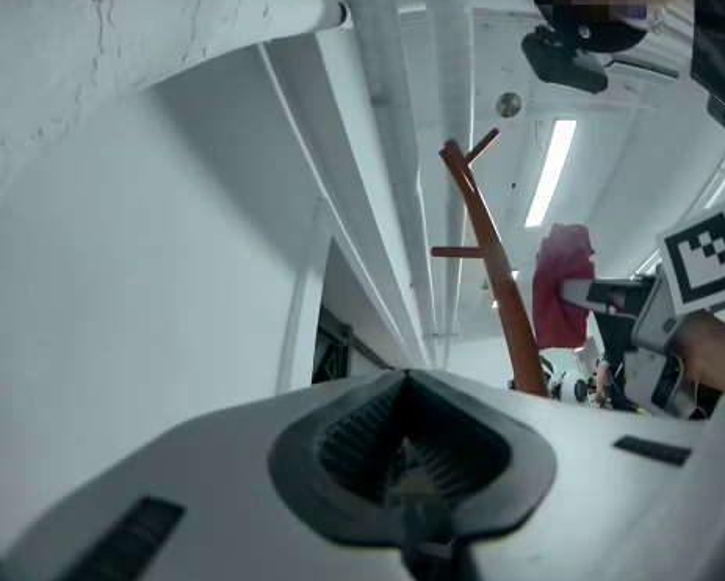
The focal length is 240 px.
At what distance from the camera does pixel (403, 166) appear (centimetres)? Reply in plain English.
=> Pixel (403, 166) sits about 72.8 cm away.
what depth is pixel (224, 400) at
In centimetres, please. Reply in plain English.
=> That's 37.6 cm.
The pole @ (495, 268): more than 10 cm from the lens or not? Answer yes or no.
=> Yes.
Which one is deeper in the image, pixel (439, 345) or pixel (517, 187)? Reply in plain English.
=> Pixel (439, 345) is deeper.
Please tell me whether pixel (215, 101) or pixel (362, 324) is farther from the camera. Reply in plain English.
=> I'd go with pixel (362, 324).
